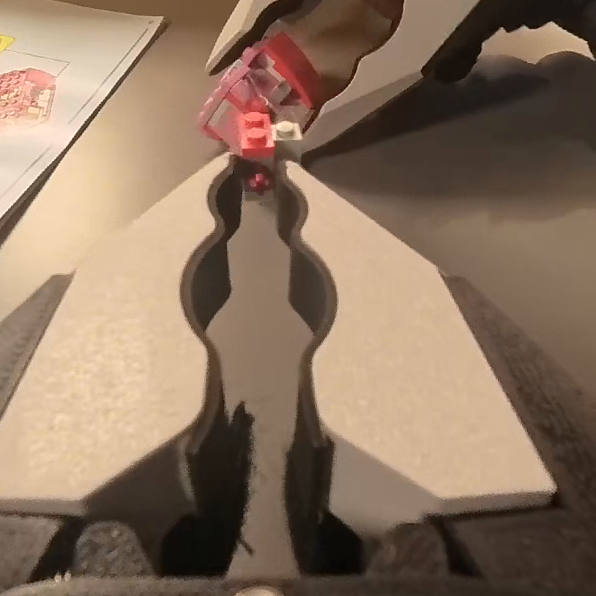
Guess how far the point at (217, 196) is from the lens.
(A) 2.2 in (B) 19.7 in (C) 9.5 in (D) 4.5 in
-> (D)
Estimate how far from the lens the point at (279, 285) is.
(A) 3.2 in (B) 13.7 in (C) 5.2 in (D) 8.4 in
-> (D)
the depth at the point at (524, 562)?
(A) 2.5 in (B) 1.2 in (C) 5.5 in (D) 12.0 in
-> (A)
